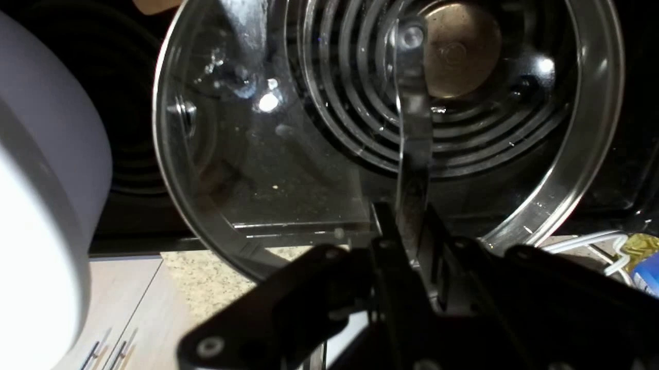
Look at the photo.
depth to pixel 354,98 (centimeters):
26
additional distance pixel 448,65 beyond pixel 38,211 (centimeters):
11
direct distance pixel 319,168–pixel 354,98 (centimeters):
6
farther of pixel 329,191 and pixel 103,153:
pixel 329,191
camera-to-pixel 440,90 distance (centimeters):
25
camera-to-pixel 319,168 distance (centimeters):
29
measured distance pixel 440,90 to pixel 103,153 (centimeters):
23
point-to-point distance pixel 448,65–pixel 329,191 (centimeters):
13
